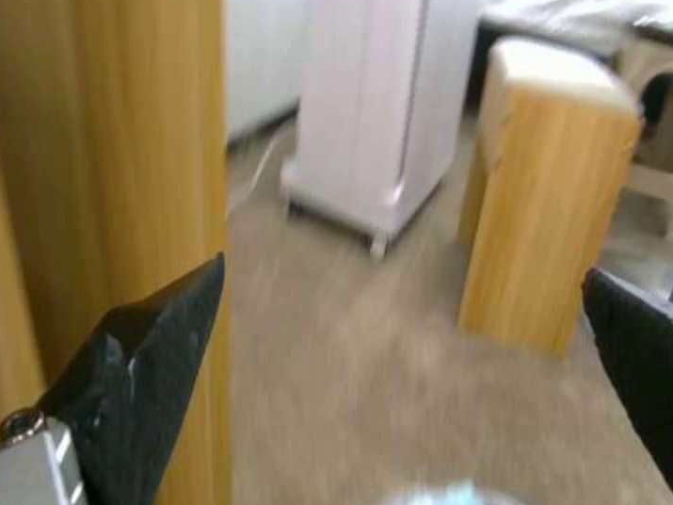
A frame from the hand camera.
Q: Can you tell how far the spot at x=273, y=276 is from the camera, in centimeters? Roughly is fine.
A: 106 centimeters
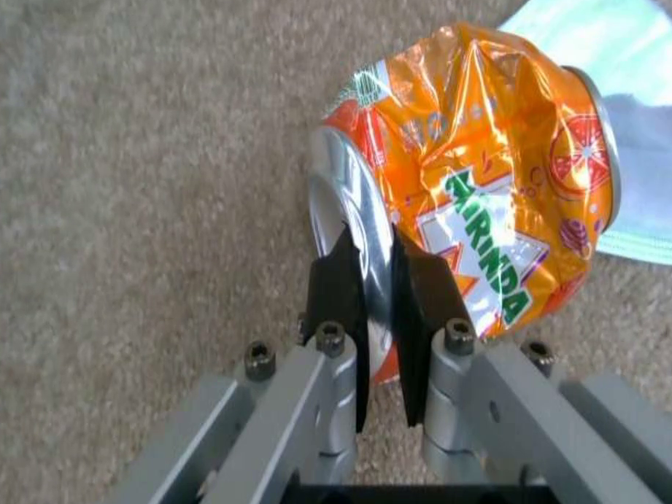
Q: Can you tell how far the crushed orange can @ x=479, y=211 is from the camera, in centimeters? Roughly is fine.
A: 14 centimeters
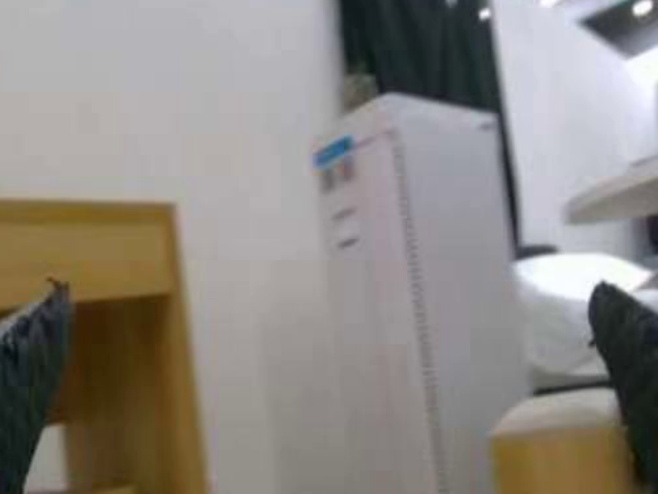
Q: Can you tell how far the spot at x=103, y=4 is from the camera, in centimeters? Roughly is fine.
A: 173 centimeters
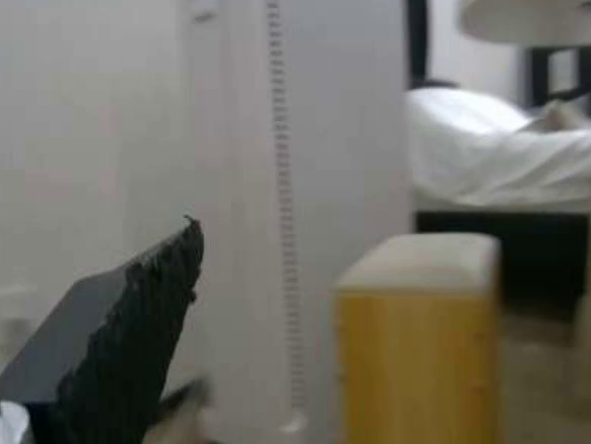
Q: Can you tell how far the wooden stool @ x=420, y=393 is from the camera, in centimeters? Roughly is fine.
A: 74 centimeters
